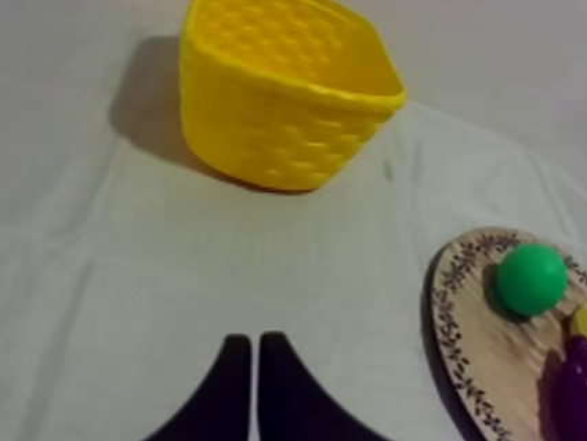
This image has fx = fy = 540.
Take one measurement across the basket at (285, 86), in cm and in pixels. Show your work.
Actual size ≈ 17.2 cm
Opposite edges: (180, 54), (386, 122)
Apparent size = √((386 - 180)² + (122 - 54)²) = 217 px
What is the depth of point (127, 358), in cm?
31.2
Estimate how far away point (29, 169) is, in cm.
39.5
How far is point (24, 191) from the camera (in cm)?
37.7
